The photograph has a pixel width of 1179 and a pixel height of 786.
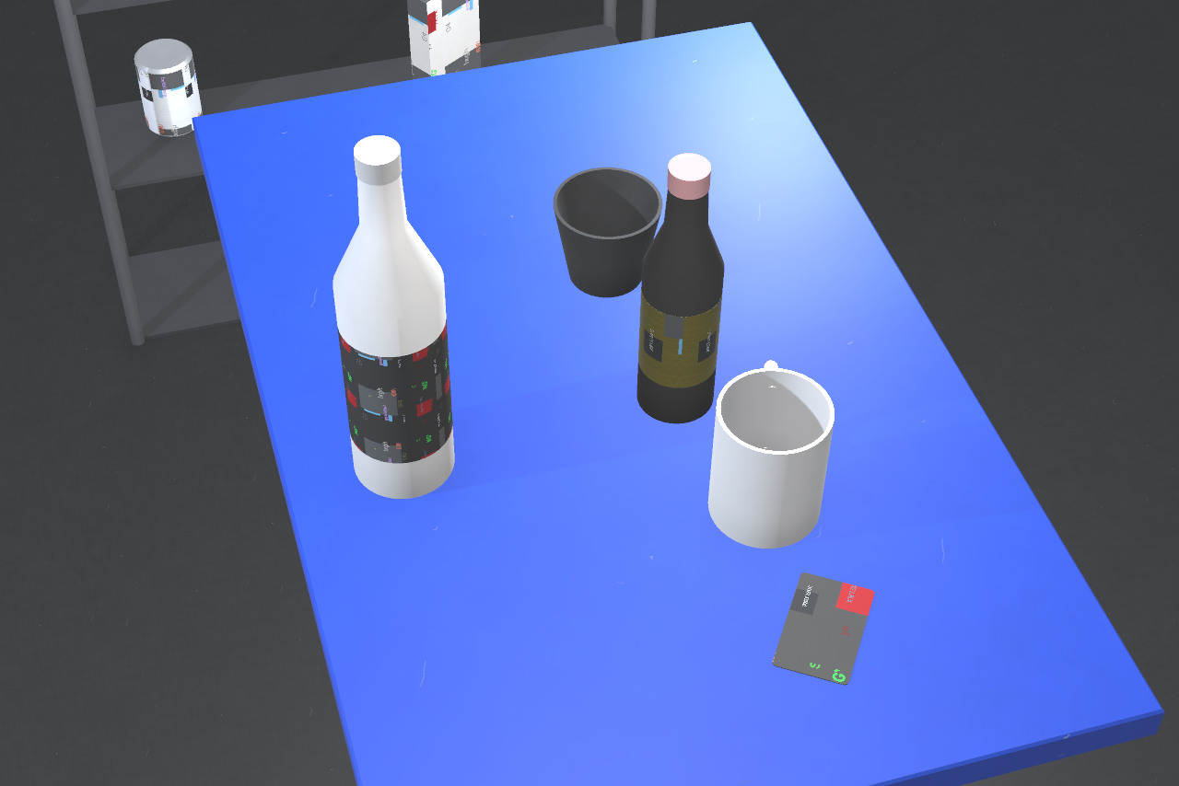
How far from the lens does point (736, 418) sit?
55.30 inches

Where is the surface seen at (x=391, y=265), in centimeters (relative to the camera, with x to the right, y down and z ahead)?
(-13.1, -8.5, 127.9)

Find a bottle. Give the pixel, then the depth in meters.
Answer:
[681,301], 1.389 meters

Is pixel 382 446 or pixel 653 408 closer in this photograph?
pixel 382 446

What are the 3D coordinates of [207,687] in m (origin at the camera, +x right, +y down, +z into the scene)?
(-0.451, 0.349, 2.275)

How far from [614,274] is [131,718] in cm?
100.5

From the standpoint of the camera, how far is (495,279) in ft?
5.224

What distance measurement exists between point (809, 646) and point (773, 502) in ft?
0.340

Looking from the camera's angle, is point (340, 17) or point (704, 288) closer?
point (704, 288)

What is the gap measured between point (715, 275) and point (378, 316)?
253 mm

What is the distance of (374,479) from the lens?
1.420 meters

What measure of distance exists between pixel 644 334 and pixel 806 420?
138 millimetres

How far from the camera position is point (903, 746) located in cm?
128.4

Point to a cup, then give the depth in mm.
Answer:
(606, 214), 1598 mm

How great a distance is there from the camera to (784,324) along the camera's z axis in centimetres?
156.0

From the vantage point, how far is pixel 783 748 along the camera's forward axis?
128.2 centimetres

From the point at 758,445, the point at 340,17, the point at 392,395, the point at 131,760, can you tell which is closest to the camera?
the point at 392,395

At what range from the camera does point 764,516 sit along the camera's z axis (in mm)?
1374

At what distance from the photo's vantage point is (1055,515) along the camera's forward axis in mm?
2472
